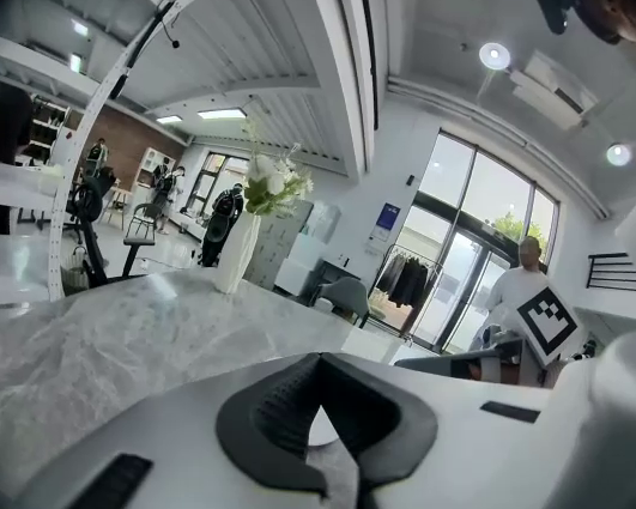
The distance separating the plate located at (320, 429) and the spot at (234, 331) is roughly 0.23m.
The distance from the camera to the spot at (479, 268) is 2.81m.
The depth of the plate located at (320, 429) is 0.17m.
